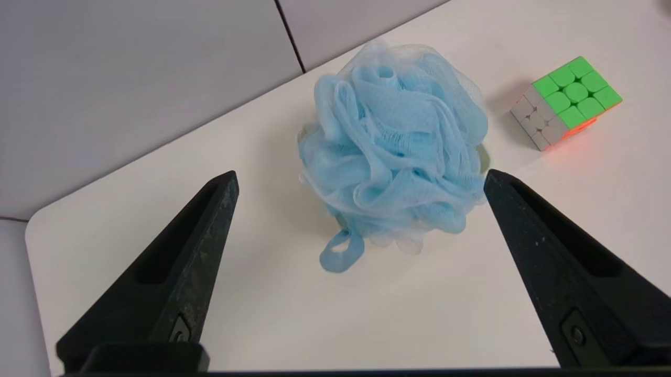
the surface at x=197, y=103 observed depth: 38.9 cm
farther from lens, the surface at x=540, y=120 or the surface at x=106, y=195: the surface at x=106, y=195
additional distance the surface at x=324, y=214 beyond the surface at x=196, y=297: 28.5 cm
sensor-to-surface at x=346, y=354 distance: 33.1 cm
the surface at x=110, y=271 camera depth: 38.9 cm
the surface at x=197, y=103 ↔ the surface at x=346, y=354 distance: 31.7 cm
